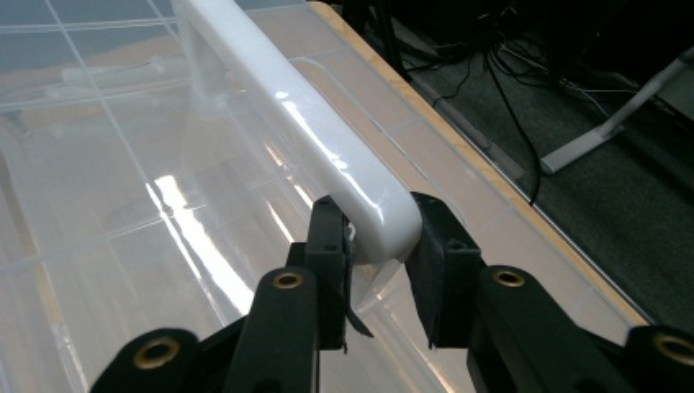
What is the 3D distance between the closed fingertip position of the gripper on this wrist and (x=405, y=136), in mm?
208

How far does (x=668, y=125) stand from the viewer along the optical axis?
1.550 m

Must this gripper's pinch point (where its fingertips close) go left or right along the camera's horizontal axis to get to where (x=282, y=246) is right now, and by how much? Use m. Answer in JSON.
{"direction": "left", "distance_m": 0.051}

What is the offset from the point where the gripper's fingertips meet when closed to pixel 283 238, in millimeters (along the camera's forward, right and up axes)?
(129, -51, -22)

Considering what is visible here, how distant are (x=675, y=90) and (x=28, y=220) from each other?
1.679 meters

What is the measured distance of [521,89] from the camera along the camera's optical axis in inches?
60.94

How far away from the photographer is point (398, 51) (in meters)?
1.427

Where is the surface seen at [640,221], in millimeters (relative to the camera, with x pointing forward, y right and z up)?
(1249, 1043, -91)

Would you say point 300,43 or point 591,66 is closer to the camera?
point 300,43

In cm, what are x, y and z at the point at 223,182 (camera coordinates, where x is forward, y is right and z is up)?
(25.6, -8.8, 1.0)

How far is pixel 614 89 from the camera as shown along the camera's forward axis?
161.7cm

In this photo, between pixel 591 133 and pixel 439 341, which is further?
pixel 591 133

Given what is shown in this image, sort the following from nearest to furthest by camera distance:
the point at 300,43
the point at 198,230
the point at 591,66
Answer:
the point at 198,230 → the point at 300,43 → the point at 591,66

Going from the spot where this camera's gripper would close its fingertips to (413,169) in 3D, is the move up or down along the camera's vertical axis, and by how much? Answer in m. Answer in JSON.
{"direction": "up", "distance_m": 0.028}

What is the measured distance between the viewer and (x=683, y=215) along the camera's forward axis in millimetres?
1289

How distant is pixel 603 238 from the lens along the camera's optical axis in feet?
3.910

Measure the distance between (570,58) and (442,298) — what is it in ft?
5.847

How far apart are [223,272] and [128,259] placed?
0.058 meters

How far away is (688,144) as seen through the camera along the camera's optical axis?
1.498m

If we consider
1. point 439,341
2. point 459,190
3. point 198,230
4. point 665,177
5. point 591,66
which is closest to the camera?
point 439,341

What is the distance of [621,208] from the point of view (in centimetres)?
126.8

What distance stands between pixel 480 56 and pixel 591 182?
0.730 m

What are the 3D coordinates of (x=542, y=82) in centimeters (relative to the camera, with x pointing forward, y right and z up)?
(158.9, 88.2, 51.1)

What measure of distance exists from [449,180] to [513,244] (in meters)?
0.068

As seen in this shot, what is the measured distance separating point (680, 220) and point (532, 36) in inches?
40.99

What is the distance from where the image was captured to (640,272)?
1140 millimetres
